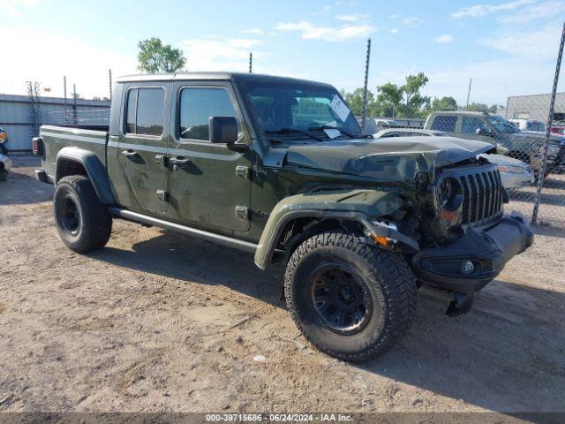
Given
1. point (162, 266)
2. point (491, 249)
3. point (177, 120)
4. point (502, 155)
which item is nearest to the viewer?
point (491, 249)

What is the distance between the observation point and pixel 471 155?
340 centimetres

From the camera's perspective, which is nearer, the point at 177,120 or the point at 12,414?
the point at 12,414

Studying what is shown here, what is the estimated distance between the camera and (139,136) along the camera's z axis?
4570mm

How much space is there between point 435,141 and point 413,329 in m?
1.52

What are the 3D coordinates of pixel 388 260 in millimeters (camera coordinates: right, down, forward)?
(689, 311, 2955)

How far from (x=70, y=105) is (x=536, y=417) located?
16.5 m

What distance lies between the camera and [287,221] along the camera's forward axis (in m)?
3.30

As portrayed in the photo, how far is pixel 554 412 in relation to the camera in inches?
108

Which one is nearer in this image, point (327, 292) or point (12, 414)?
point (12, 414)

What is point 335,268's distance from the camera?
10.5ft

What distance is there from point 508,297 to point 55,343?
13.2ft

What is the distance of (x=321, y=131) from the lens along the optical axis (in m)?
4.19

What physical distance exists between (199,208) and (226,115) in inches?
33.7

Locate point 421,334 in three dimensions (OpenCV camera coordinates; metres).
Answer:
(1.11, 0.98, 3.64)

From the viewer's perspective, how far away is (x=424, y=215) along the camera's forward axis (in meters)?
3.11

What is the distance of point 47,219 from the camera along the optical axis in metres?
6.93

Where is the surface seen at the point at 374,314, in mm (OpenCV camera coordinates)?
(609, 679, 3012)

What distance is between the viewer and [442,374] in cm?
312

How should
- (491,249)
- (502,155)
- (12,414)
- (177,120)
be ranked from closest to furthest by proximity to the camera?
1. (12,414)
2. (491,249)
3. (177,120)
4. (502,155)

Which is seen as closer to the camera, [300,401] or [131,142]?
[300,401]

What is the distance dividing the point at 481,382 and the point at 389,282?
0.95 m

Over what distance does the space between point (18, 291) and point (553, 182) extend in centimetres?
1332
